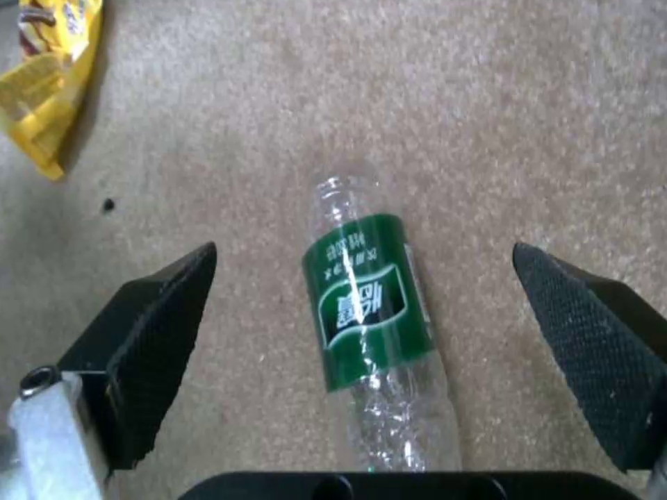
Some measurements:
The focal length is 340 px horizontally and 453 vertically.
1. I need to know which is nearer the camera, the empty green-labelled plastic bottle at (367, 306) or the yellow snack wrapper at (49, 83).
empty green-labelled plastic bottle
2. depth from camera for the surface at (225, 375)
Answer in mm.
234
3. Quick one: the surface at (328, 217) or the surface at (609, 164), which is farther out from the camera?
surface at (609, 164)
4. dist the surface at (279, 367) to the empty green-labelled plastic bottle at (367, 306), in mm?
90
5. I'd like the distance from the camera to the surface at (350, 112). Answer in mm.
262
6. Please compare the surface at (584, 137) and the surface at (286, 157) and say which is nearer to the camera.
surface at (584, 137)
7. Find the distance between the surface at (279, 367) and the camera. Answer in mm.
227
